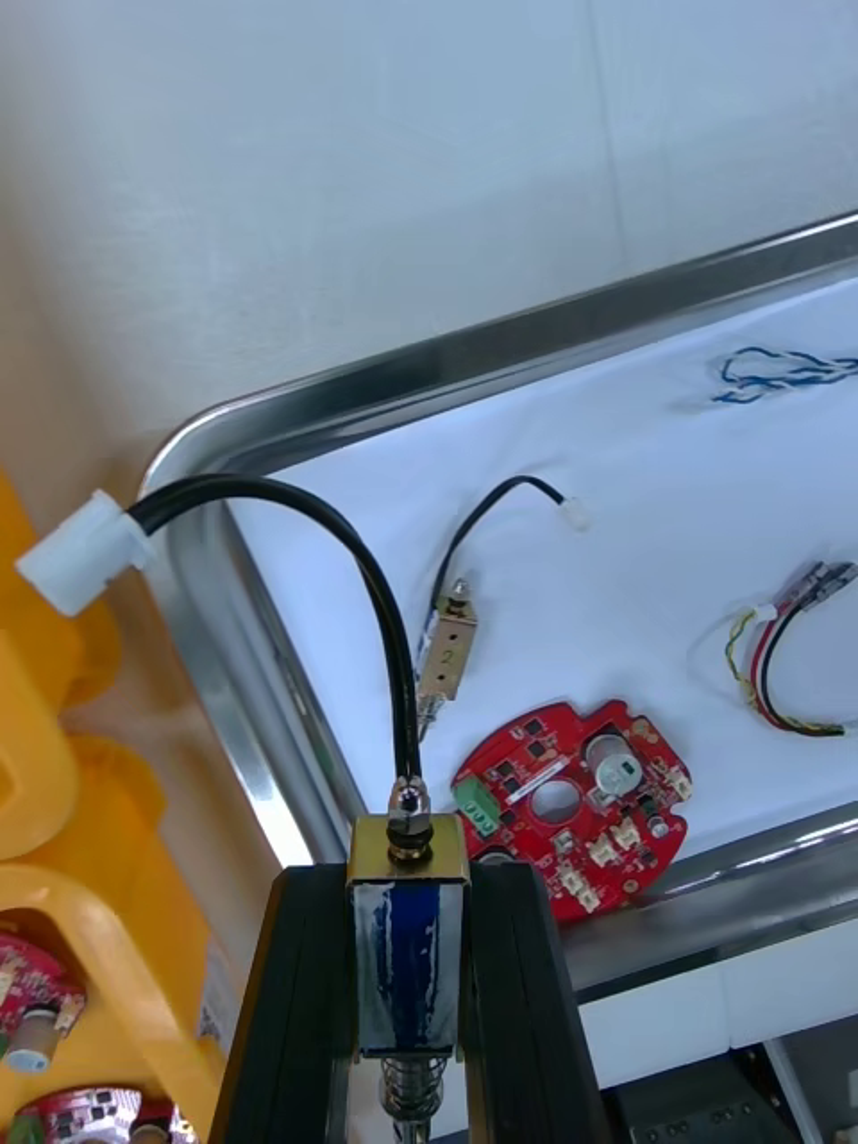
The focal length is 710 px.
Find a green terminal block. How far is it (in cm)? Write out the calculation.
Position in the image: (469, 796)
Opposite edges: (459, 782), (497, 828)
Span in the image = √((497 − 459)² + (828 − 782)²) = 60 px
Real span ≈ 2.0 cm
Depth = focal length × real span ÷ span in the image = 710 × 2.0 ÷ 60 = 23.7 cm
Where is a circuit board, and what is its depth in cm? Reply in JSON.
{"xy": [597, 812], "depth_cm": 26.1}
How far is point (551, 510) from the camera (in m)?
0.23
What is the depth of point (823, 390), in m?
0.22
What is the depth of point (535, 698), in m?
0.25
